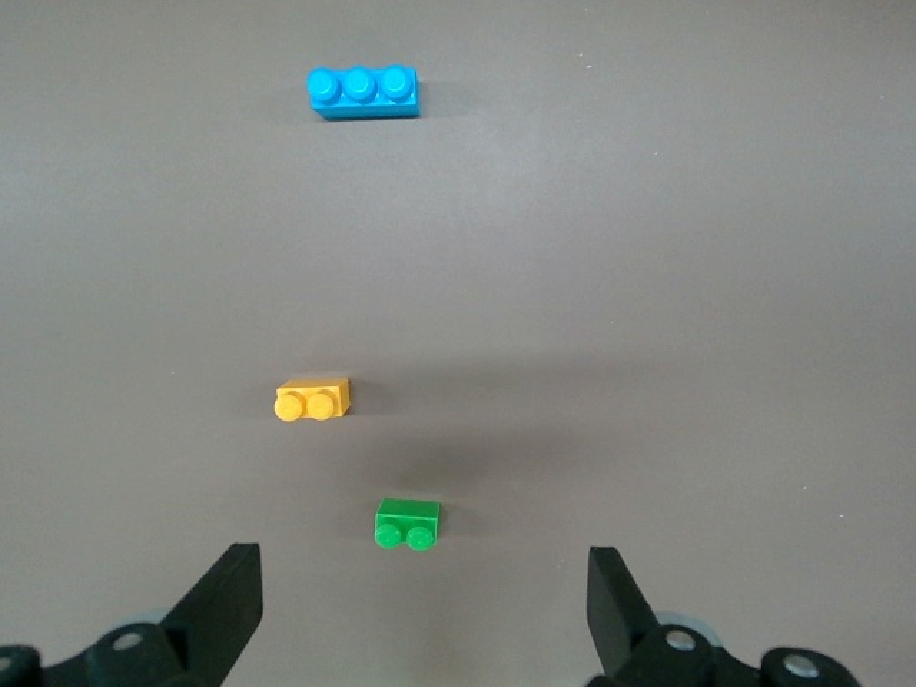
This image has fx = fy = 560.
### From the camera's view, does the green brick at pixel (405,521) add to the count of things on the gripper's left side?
Yes.

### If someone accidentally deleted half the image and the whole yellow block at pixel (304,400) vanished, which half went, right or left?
Left.

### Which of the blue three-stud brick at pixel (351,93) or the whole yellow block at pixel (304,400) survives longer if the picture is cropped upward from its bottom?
The blue three-stud brick.

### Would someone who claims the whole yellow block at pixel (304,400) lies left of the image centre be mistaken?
No.

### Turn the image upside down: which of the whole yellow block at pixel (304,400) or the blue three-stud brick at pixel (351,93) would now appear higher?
The whole yellow block.

